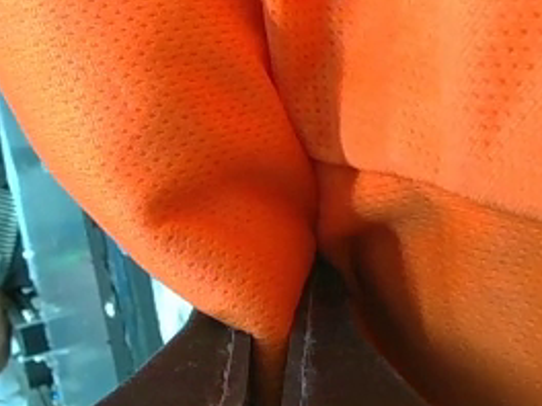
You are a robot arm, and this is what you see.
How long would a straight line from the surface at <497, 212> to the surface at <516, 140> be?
Around 0.5 inches.
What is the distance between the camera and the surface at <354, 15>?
Around 4.5 inches.
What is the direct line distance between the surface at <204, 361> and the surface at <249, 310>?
Around 0.6 inches.
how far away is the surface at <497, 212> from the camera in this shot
Around 4.0 inches.
